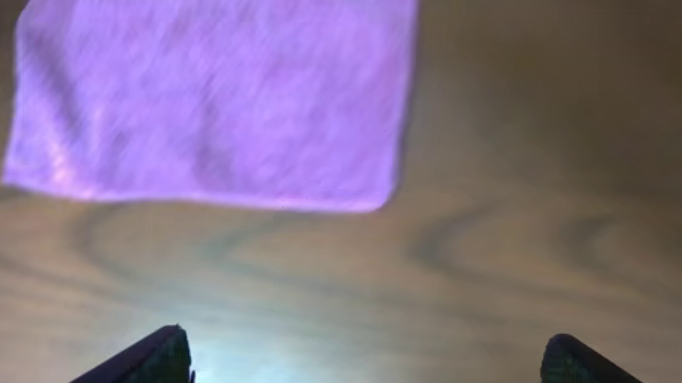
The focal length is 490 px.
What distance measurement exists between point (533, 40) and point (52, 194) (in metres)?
0.345

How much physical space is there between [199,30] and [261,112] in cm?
7.6

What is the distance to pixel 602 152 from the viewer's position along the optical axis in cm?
30.1

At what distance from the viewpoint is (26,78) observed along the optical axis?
1.172ft

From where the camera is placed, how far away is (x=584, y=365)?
0.078 metres

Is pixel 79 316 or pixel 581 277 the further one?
pixel 79 316

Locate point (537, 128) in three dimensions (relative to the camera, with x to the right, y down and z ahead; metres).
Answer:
(0.128, -0.041, 0.308)

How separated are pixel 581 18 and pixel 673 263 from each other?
16.8 cm

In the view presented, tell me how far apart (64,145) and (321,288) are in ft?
0.671

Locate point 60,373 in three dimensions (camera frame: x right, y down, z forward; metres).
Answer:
(-0.187, 0.121, 0.329)

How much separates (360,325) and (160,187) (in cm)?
16.1

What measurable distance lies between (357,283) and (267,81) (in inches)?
5.85

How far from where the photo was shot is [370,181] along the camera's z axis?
1.035 ft

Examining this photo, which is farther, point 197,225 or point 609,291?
point 197,225

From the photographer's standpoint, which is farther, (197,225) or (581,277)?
(197,225)

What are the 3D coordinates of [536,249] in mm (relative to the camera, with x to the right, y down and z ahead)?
(124, 37, 299)

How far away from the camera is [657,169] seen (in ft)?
0.969

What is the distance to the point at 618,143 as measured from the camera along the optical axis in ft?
0.986

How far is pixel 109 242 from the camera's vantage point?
33.6 centimetres

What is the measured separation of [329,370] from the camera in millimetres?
307

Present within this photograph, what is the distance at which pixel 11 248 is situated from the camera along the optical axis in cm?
34.5
